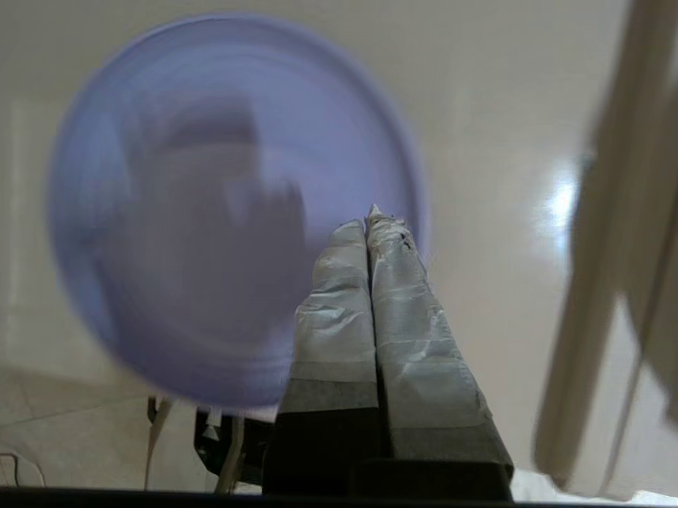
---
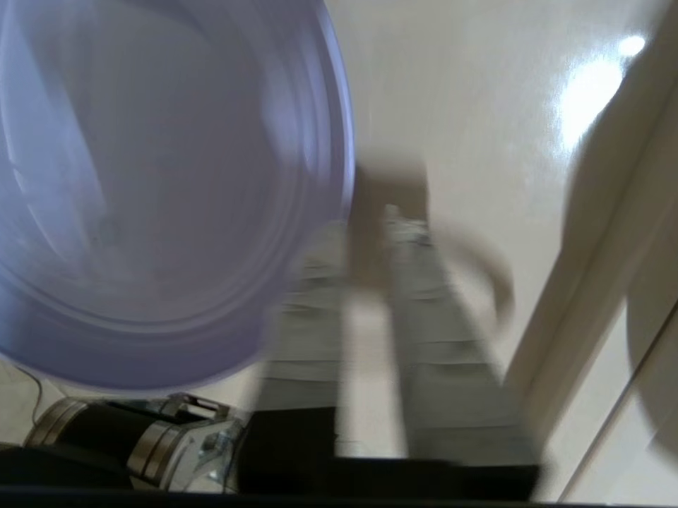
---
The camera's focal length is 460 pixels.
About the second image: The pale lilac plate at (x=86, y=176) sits 7.0 in from the camera.
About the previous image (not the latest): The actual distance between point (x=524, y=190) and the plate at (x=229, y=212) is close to 6.0 in.
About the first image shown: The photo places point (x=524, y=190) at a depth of 8.8 in.
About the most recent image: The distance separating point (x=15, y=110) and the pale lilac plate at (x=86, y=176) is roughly 1.3 in.
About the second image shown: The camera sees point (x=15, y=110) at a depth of 6.7 in.
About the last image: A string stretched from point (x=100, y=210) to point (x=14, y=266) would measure 1.8 in.
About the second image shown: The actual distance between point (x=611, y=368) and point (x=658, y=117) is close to 3.1 in.
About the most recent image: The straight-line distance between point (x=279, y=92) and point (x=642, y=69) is 4.3 in.
